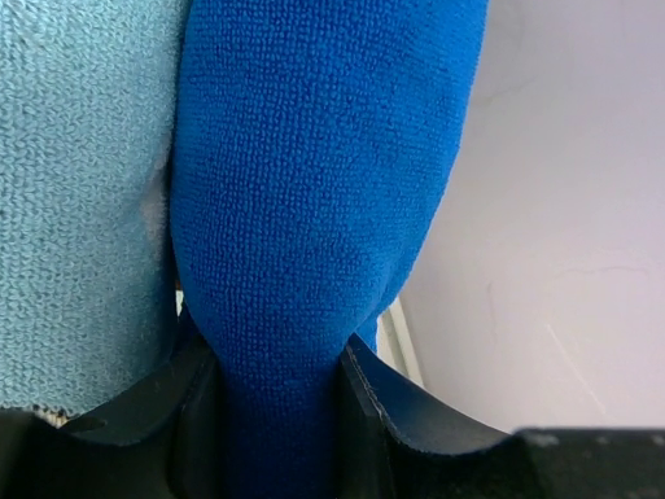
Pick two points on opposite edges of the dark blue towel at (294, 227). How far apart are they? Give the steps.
Physical span ≈ 5.9 cm
Edge pixels: (172, 205), (418, 251)
Apparent span = √((418 − 172)² + (251 − 205)²) = 250 px
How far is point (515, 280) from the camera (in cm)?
28.8
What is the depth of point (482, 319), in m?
0.33
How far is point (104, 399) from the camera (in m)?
0.11
